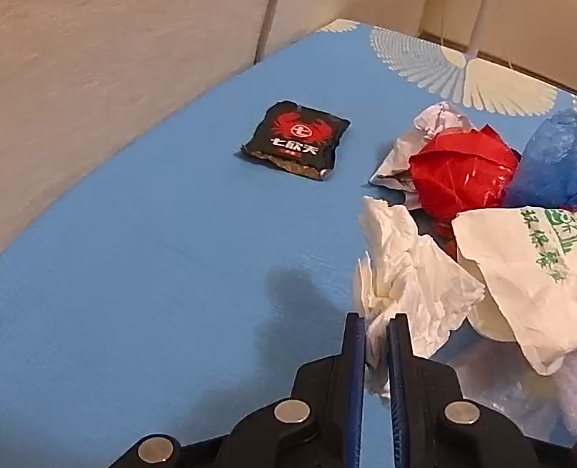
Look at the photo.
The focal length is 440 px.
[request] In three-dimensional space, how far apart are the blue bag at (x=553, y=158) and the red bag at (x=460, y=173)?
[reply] It comes to 80mm.
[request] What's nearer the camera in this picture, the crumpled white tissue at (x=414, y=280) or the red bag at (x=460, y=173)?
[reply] The crumpled white tissue is the nearer one.
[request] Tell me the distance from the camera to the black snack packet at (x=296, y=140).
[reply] 335mm from the camera.
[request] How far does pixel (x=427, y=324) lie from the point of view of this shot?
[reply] 146mm from the camera.
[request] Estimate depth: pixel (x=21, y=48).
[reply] About 180mm from the camera.
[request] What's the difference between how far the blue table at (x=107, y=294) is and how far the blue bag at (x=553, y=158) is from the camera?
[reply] About 29mm.
